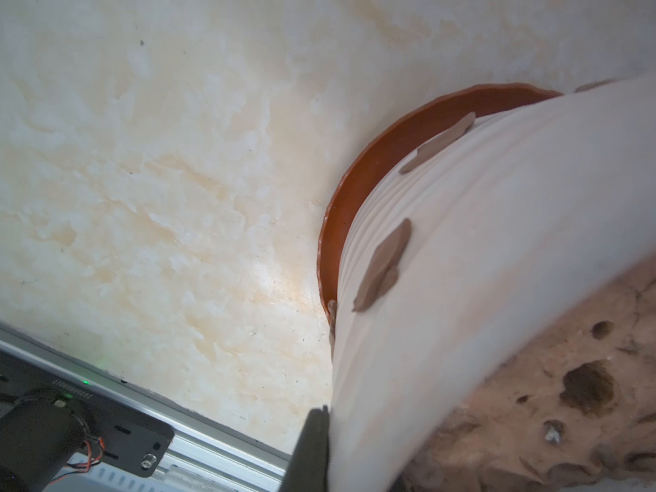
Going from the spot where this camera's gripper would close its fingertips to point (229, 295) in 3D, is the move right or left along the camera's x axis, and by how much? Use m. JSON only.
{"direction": "left", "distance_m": 0.082}

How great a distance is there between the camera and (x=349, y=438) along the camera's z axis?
6.1 cm

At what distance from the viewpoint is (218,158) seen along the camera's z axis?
0.192 m

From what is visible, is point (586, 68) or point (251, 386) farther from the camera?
point (251, 386)

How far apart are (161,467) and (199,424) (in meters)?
0.080

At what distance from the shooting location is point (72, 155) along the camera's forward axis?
0.194 meters

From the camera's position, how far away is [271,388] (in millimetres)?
260

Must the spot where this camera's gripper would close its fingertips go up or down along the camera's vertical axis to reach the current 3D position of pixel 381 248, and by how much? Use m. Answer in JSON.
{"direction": "up", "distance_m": 0.052}

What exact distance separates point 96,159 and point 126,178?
0.072 ft

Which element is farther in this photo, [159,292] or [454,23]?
[159,292]

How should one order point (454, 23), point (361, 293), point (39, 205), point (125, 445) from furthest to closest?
1. point (125, 445)
2. point (39, 205)
3. point (454, 23)
4. point (361, 293)

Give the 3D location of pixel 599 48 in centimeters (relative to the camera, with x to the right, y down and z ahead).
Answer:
(16.4, -11.2, 16.8)

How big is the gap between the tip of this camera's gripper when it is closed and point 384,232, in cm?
6.2

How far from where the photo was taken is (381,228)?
10.7 centimetres

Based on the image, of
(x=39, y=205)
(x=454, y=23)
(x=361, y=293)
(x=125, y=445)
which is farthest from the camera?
(x=125, y=445)

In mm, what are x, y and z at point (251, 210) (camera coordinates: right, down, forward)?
(-56, -24, 203)

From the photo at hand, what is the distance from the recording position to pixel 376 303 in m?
0.083

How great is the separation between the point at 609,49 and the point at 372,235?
193 millimetres

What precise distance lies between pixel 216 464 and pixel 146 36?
0.364 metres

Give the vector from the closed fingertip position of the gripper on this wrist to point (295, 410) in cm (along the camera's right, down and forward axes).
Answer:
(-3.3, 9.9, 17.5)

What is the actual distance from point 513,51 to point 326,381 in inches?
10.64

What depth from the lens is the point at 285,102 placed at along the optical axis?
0.590 ft

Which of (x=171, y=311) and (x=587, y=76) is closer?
(x=587, y=76)

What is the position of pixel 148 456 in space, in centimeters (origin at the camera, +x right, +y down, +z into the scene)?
(-18.6, 20.4, 27.9)

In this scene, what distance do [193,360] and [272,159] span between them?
186mm

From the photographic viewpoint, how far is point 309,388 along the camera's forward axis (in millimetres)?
259

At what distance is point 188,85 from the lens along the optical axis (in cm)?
17.8
